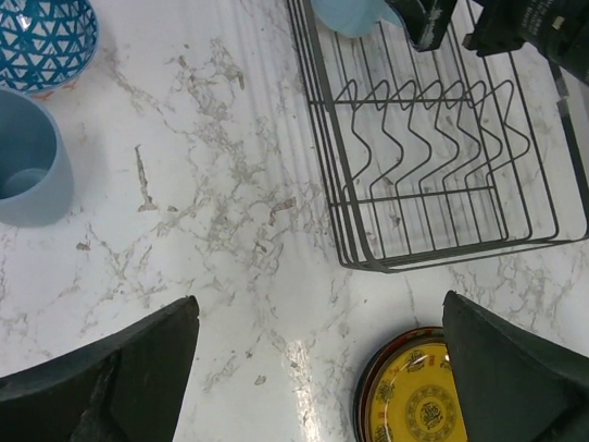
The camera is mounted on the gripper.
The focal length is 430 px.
Measured from the fingertips, the yellow plate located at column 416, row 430 is 30.8cm away.
Seen from the wrist camera, the close pale blue plastic cup located at column 29, row 164 is offset from the fingertips by 24.0cm left.
The approach depth from the fingertips to the close pale blue plastic cup located at column 29, row 164 is about 19.6cm.
